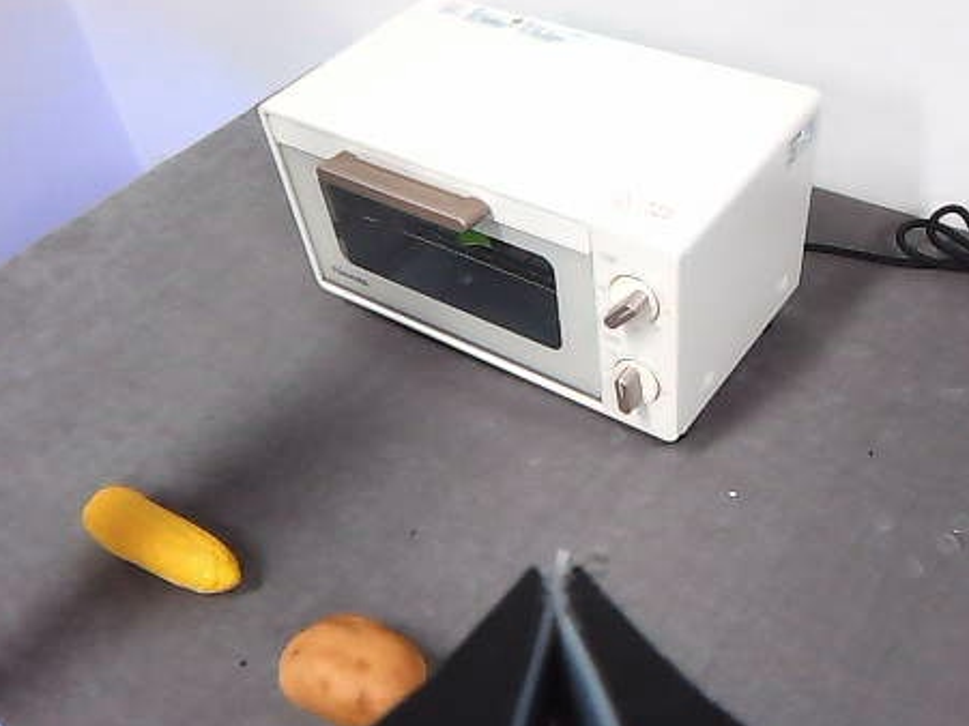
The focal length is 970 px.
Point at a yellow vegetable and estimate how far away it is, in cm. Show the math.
Position in the image: (162, 538)
Endpoints: (148, 573), (178, 513)
Span in the image = sqrt((178 - 148)**2 + (573 - 513)**2) = 67 px
True span ~ 4.4 cm
Distance from the camera = focal length * true span / span in the image = 970 * 4.4 / 67 = 63.7 cm
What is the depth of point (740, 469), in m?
0.71
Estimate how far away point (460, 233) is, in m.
0.64
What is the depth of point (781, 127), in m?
0.65
